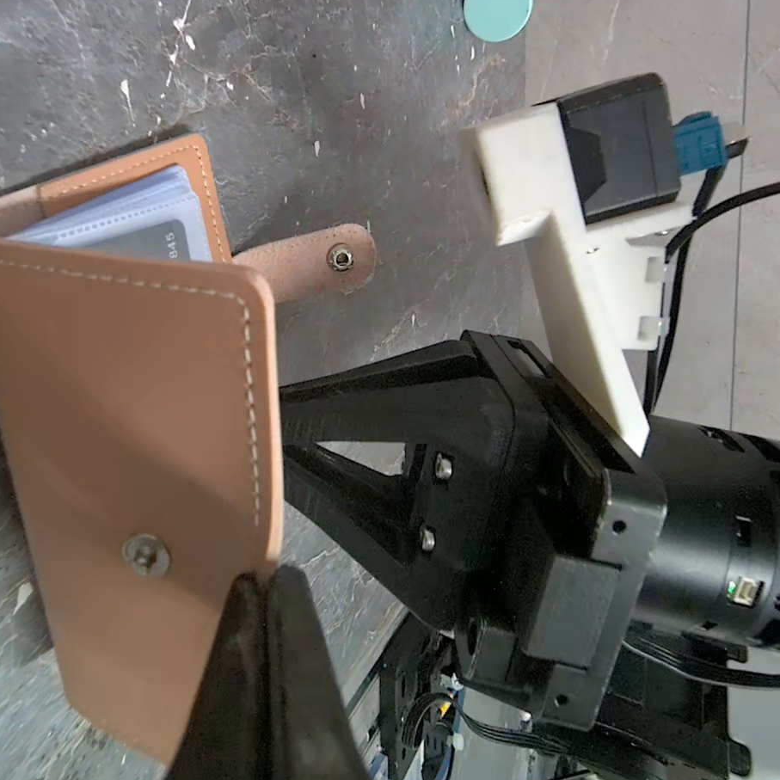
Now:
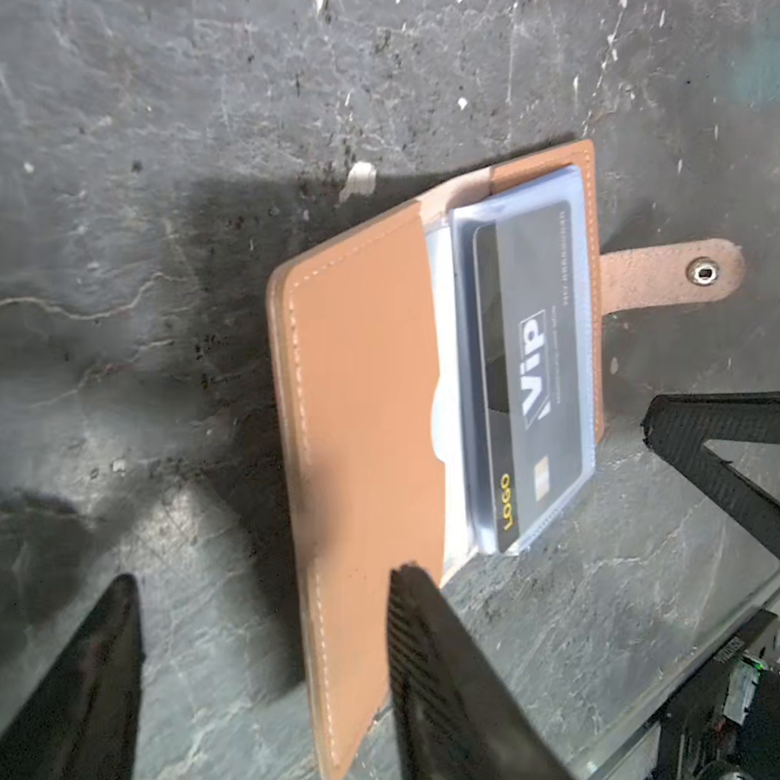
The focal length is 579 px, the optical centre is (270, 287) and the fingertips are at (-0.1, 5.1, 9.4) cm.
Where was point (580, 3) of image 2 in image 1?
out of view
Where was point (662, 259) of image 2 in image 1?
[303, 249]
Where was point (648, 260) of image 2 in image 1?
[290, 251]
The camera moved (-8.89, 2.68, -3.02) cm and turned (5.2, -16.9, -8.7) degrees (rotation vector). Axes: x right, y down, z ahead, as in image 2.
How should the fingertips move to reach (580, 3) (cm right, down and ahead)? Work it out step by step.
Same point in image 1: out of view, so can't triangulate
Depth by eye ≈ 19.4 cm
Right of the camera ≈ 10.4 cm
Down from the camera ≈ -8.9 cm
Offset = (right, down, depth) − fingertips = (10.4, -8.9, 19.4) − (-0.1, 5.1, 9.4) = (10.5, -14.0, 10.0) cm
Between the fingers? no
